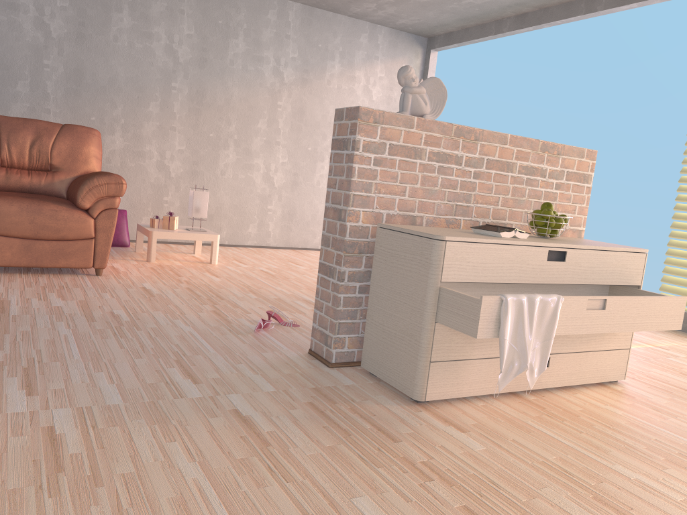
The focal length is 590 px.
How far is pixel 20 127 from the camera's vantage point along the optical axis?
13.4 feet

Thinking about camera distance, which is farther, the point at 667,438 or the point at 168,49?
the point at 168,49

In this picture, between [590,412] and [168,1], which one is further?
[168,1]

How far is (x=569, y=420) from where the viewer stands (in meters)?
2.14

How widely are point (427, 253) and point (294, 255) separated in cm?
381

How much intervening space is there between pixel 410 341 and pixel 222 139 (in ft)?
13.6

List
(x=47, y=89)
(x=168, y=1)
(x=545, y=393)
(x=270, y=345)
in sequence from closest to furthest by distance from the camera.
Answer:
(x=545, y=393)
(x=270, y=345)
(x=47, y=89)
(x=168, y=1)

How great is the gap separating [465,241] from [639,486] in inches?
36.0

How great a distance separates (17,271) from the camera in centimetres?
363

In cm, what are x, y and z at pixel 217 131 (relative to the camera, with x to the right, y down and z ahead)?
(-121, -122, 573)

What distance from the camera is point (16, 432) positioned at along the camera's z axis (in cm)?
159

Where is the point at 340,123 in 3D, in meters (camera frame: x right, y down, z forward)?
(-0.01, -0.55, 2.44)

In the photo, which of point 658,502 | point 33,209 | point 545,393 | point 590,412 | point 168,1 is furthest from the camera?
point 168,1

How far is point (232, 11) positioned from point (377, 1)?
1.37 metres

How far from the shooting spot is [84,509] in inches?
50.3

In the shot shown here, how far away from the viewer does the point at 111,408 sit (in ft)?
5.93

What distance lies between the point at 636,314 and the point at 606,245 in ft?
1.34

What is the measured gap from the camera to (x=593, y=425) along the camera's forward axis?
2115mm

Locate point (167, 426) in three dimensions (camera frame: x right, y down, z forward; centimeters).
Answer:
(-51, 49, 173)

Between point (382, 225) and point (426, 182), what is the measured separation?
0.34 meters

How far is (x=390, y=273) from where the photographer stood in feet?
7.46

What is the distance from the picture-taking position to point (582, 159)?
9.74 feet
